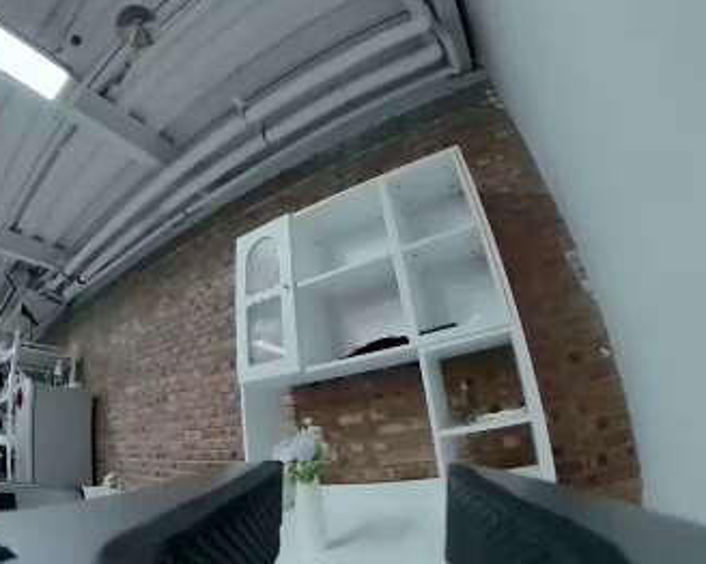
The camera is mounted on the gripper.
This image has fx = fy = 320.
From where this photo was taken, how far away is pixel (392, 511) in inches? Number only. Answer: 35.2
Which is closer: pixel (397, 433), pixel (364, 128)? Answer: pixel (397, 433)
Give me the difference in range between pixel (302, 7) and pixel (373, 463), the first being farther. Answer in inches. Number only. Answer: 9.6
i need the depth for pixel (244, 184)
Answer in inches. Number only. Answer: 78.8
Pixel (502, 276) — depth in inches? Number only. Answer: 34.2
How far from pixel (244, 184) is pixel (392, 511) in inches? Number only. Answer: 76.4
